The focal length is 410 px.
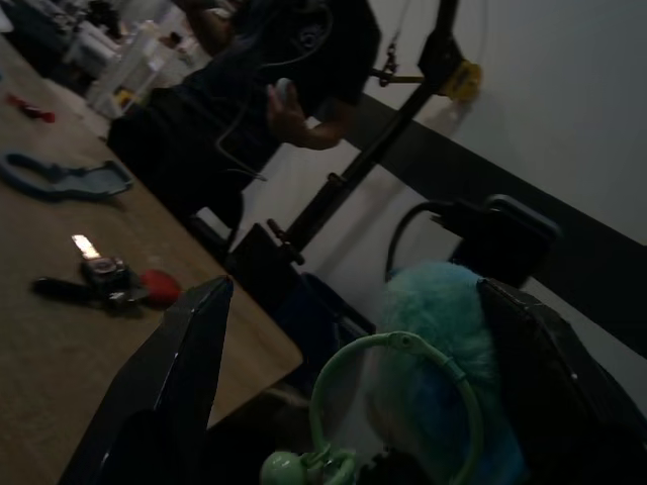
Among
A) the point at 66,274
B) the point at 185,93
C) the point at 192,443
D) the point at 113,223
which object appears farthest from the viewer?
the point at 185,93

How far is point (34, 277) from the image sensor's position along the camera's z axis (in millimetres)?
287

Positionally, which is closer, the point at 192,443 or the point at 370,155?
the point at 192,443

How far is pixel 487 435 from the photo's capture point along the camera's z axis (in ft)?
0.325

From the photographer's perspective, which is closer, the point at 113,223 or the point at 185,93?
the point at 113,223

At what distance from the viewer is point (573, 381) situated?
7.0 centimetres

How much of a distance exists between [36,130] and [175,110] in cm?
48.6

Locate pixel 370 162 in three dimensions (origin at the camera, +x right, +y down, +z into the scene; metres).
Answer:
(0.154, -0.294, 1.427)

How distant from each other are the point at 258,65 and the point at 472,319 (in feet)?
3.264

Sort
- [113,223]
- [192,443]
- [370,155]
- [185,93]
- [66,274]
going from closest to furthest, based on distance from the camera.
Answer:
[192,443], [66,274], [113,223], [185,93], [370,155]

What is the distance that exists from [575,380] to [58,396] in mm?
258

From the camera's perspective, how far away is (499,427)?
3.89 inches

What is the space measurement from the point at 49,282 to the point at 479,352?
297mm

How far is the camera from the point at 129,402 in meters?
0.063

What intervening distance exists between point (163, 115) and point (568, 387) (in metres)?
0.988

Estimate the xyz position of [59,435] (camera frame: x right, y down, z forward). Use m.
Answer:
(-0.140, 0.099, 0.209)

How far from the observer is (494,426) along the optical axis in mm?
99

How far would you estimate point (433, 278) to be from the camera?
0.394 ft

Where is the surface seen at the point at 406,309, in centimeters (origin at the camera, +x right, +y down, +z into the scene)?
(2.3, 1.8, 11.6)

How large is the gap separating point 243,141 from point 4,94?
0.522 metres

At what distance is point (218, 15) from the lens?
3.398ft

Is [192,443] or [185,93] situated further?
[185,93]

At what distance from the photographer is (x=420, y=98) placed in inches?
53.59
